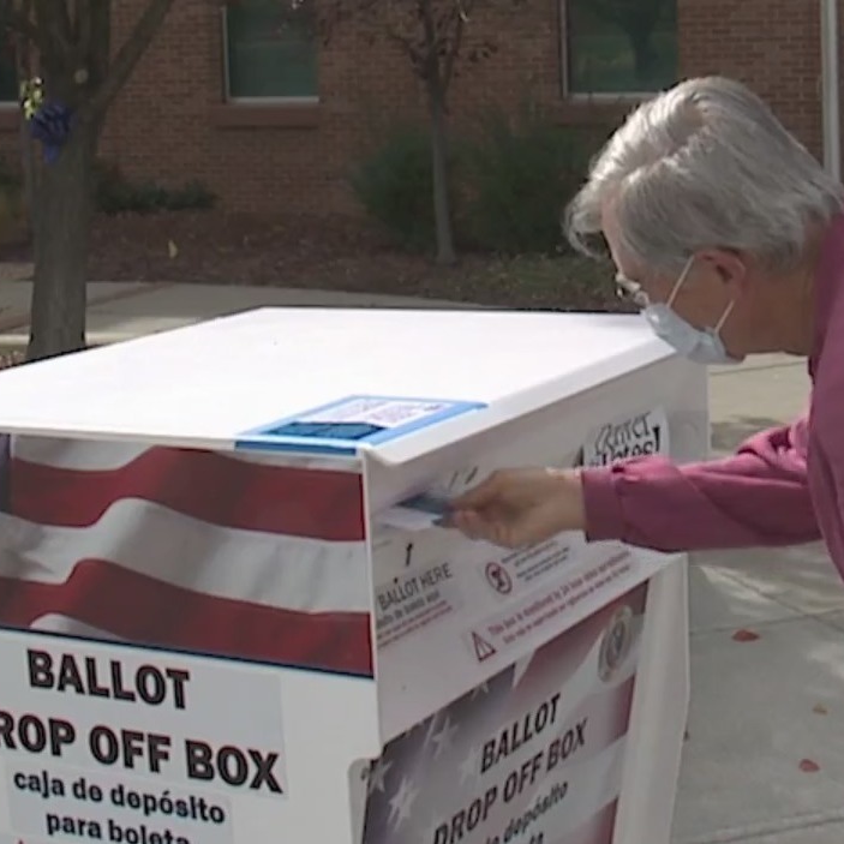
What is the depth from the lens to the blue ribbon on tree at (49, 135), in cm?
853.1
